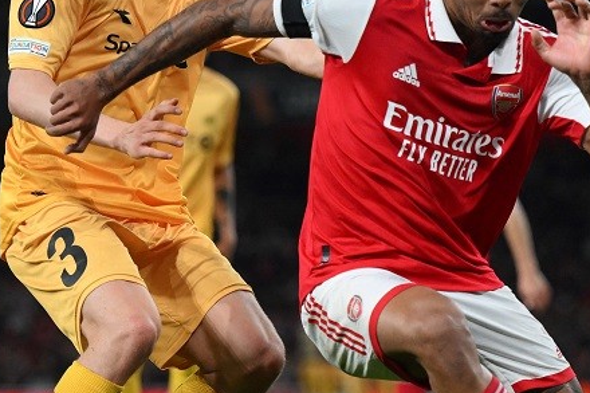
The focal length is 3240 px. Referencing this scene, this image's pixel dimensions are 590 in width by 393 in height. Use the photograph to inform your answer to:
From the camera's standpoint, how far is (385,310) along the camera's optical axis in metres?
9.71

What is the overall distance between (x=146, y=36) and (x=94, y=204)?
96 centimetres

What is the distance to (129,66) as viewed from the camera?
10108 mm

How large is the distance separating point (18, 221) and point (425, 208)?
1581 mm

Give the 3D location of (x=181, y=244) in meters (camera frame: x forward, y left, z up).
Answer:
(11.50, 0.40, -0.17)

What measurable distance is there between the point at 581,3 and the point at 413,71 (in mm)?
841

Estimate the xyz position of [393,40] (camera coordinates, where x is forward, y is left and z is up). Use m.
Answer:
(10.21, -0.31, 0.49)

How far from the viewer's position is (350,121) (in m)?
10.4

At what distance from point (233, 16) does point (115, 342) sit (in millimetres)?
1107

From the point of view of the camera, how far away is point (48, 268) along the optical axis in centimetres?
1074

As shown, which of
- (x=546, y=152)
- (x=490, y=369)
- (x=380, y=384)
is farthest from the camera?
(x=546, y=152)

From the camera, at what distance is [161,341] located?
443 inches

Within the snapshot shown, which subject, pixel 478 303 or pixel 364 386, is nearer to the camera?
pixel 478 303

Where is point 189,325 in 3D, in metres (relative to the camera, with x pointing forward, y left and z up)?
(11.25, 0.37, -0.45)

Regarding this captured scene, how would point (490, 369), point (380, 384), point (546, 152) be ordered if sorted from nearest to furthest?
1. point (490, 369)
2. point (380, 384)
3. point (546, 152)

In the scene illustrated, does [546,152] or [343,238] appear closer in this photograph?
[343,238]

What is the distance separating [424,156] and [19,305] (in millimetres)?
47915

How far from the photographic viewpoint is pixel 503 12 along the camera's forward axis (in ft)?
32.2

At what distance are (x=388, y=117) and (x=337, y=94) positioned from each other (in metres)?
0.30

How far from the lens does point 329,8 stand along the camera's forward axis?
33.1 ft

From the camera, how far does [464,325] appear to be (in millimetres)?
9685

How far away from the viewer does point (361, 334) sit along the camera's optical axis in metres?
9.88

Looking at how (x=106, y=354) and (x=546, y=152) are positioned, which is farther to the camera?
(x=546, y=152)
